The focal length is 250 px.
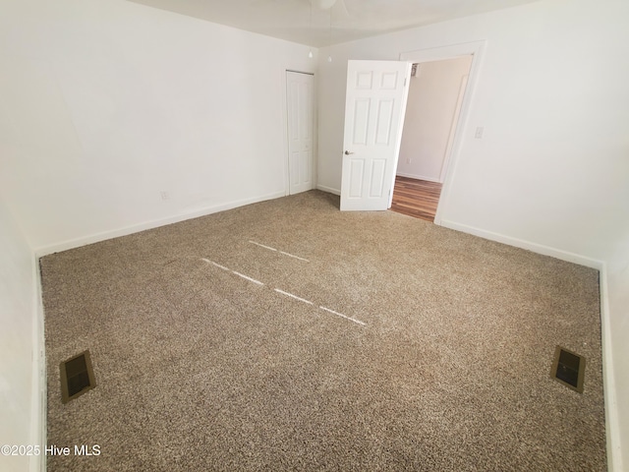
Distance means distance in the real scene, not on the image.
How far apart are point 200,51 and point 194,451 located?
372cm

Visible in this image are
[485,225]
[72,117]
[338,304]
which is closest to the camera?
[338,304]

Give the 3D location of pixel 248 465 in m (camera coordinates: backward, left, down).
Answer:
(-1.05, 0.28, 0.98)

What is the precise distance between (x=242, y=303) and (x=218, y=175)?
2267 millimetres

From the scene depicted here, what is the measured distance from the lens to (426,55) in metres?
2.95

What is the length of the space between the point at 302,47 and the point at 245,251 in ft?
10.8

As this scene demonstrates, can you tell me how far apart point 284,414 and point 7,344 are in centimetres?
132

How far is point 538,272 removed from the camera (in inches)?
92.7

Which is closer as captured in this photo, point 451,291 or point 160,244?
point 451,291

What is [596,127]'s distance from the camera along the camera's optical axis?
221 centimetres

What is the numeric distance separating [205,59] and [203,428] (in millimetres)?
3628

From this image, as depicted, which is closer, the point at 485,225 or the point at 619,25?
the point at 619,25

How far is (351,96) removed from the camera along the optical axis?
3.28m

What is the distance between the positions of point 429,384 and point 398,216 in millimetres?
2605

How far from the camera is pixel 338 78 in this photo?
387 centimetres

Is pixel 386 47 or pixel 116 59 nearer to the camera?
pixel 116 59

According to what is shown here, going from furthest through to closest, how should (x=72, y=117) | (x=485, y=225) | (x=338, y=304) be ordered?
(x=485, y=225)
(x=72, y=117)
(x=338, y=304)

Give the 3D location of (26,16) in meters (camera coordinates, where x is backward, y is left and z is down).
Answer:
(-1.99, 2.34, -1.78)

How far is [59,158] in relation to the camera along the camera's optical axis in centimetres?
237

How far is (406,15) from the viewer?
257cm

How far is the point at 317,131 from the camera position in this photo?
444 centimetres

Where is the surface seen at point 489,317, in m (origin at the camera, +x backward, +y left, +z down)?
(-1.84, -1.31, 0.61)

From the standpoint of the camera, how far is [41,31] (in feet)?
6.79
